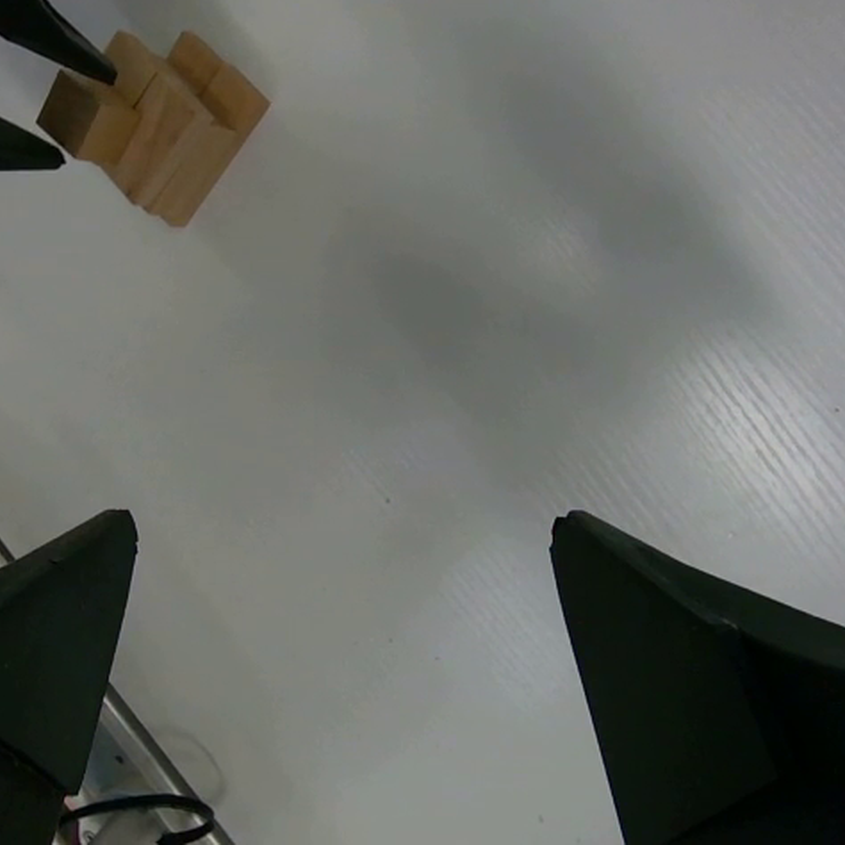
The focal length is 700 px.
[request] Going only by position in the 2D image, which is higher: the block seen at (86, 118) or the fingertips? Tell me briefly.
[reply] In the 2D image, the block seen at (86, 118) appears higher than the fingertips.
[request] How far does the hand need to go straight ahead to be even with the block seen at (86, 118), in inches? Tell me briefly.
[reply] 7.6 inches or so.
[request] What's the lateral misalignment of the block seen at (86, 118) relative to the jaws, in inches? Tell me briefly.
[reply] Best guess: 4.0 inches to the left.
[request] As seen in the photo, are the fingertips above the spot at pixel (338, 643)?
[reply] Yes.
